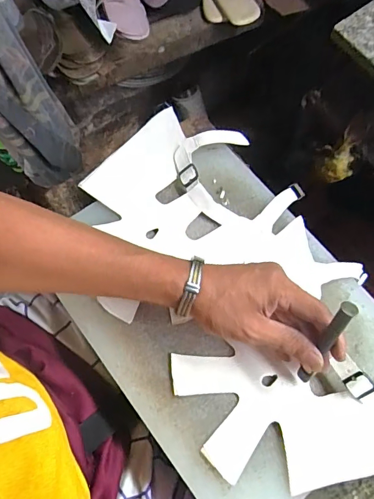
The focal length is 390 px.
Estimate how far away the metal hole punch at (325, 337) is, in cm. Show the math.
Opposite edges: (353, 303), (300, 378)
Physical size ≈ 8.1 cm
Apparent size = √((353 - 300)² + (378 - 303)²) = 92 px
Depth = focal length × physical size / apparent size = 390 × 8.1 / 92 = 34.3 cm
